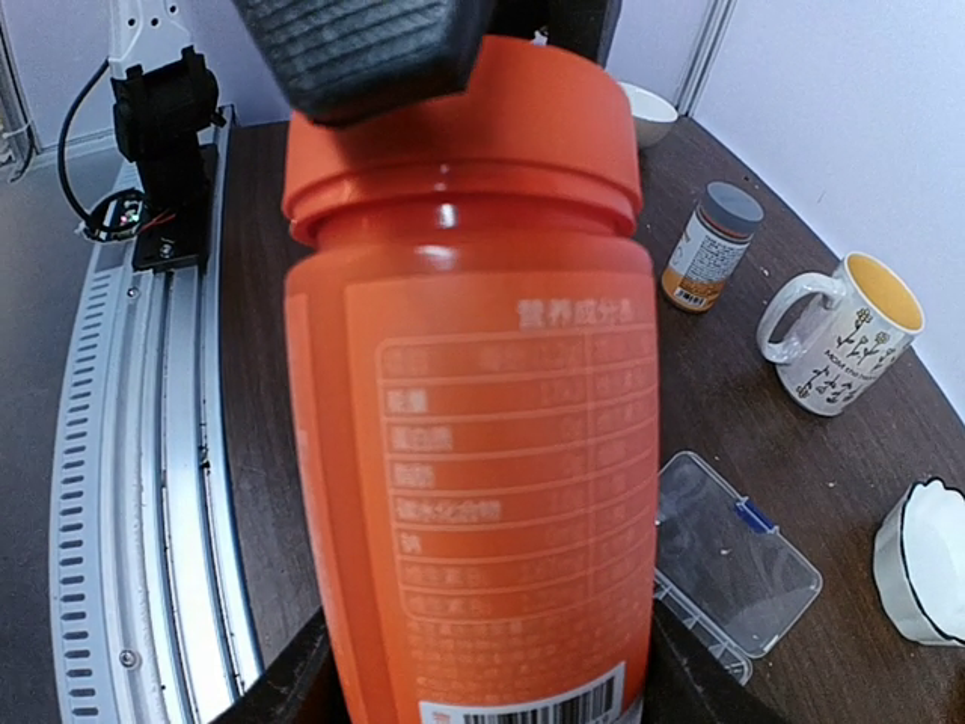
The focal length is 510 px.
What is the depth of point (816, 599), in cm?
27.6
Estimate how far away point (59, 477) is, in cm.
24.2
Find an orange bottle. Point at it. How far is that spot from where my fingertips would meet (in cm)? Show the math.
Where the fingertips would meet: pixel (497, 632), depth ≈ 9.2 cm
Orange bottle: pixel (471, 308), depth ≈ 4.9 cm
Forward = object depth - fingertip depth = 4.9 - 9.2 = -4.3 cm
Right of the fingertips ≈ -0.3 cm
Down from the fingertips ≈ -5.9 cm
Distance = √(forward² + right² + down²) = √((-4.3)² + (-0.3)² + (-5.9)²) = 7.3 cm
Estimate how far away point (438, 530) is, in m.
0.051
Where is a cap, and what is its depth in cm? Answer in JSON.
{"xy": [729, 207], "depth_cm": 35.2}
